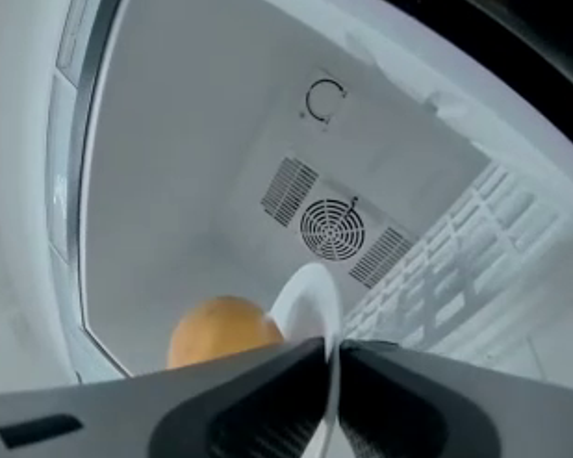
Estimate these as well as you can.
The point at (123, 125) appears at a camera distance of 15.7 centimetres.
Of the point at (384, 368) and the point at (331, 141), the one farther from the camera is the point at (331, 141).
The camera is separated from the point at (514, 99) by 5.9 centimetres.
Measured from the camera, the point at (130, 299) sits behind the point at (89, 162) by 15.1 centimetres.
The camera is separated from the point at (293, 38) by 23.9 centimetres.
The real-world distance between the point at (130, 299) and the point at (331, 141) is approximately 28.8 centimetres.
